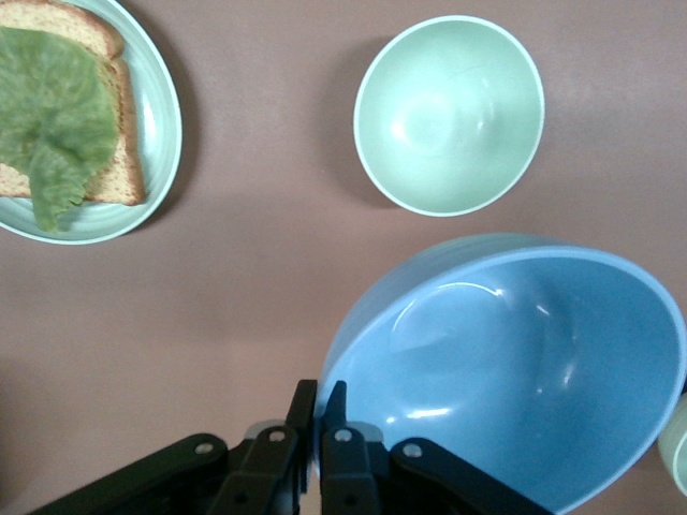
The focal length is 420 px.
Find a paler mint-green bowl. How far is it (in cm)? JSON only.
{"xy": [449, 115], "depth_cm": 33.4}
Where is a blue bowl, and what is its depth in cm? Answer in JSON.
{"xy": [515, 364], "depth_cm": 19.1}
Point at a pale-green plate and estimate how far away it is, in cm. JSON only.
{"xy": [161, 102], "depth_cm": 32.5}
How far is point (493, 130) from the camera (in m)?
0.328
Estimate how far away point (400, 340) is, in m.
0.187
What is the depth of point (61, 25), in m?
0.293
